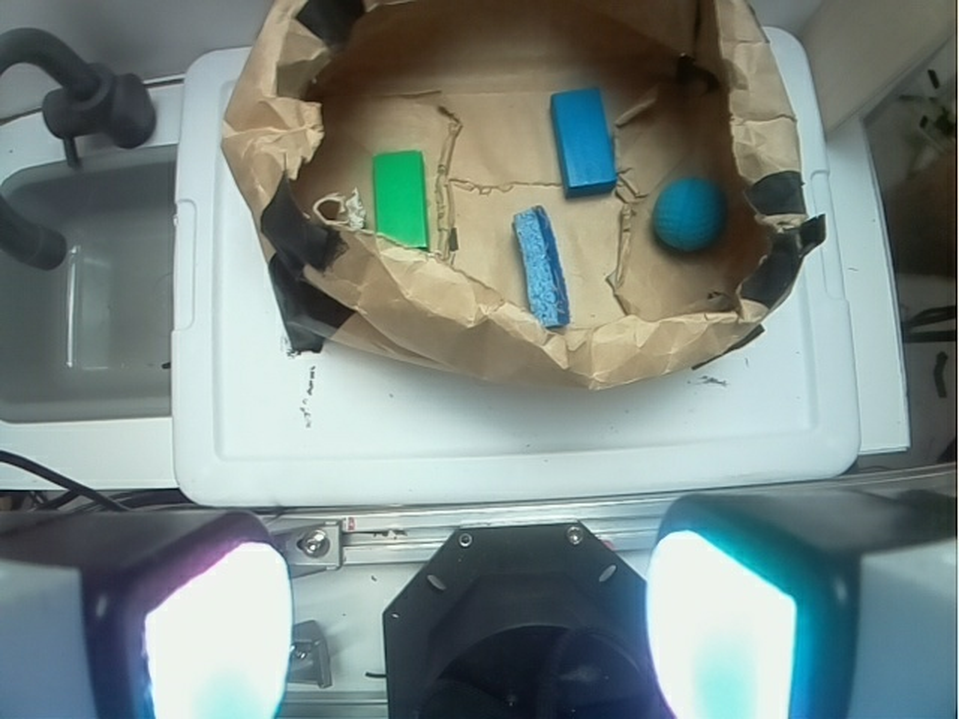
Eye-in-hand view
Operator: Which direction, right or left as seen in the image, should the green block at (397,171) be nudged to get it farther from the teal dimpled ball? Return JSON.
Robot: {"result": "left"}
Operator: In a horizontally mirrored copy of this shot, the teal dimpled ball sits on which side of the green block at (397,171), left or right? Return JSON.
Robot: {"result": "left"}
